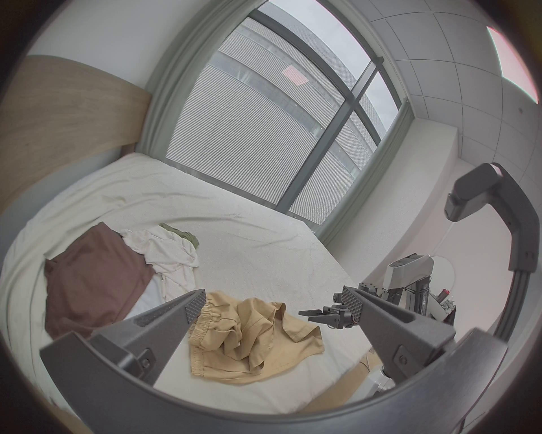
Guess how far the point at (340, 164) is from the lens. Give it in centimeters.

167.2 cm.

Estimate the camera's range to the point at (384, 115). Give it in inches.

59.3 in.

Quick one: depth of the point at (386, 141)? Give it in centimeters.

157.1 cm.

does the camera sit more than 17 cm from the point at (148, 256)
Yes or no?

Yes.

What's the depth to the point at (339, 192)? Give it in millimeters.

1908 mm.

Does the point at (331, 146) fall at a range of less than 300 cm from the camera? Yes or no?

Yes.

